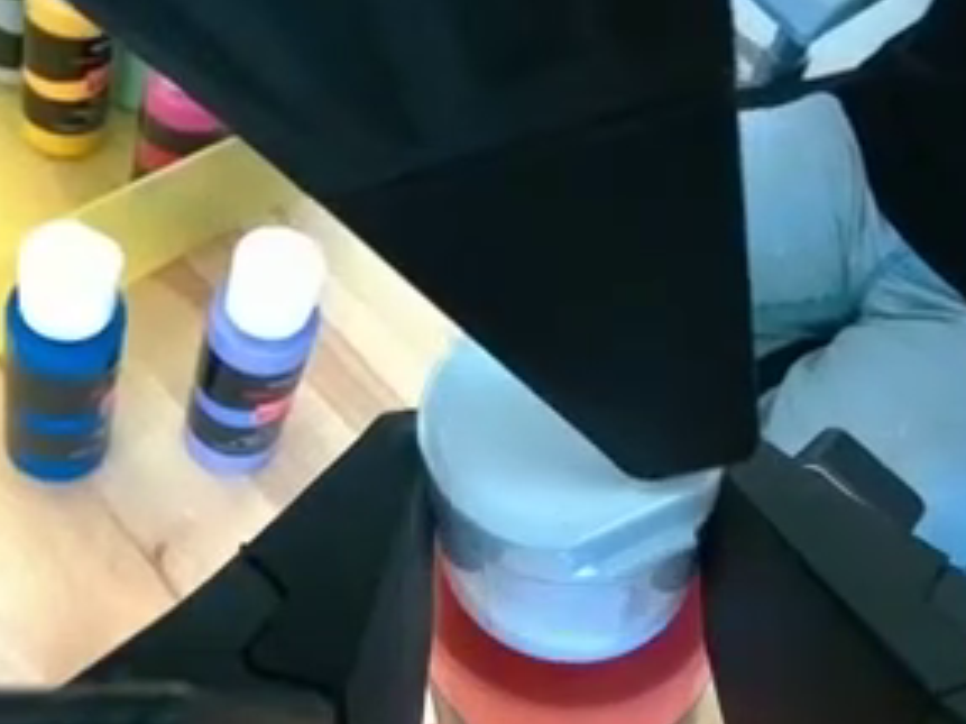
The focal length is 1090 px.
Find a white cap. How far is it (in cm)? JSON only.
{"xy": [65, 254], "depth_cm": 29.9}
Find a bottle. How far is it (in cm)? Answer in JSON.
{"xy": [65, 321], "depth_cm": 30.4}
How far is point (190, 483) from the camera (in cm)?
37.7
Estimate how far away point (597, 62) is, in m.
0.064
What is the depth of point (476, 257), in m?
0.073
